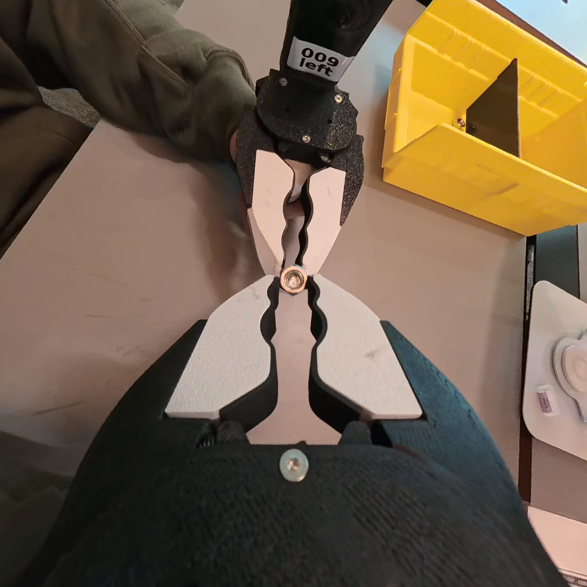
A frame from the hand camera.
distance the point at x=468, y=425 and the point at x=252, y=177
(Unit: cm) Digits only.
16.4

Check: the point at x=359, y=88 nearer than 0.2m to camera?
No

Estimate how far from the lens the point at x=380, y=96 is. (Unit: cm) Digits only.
37.0

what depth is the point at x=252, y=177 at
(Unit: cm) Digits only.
16.2

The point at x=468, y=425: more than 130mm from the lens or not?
No

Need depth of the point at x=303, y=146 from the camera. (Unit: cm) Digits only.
17.1

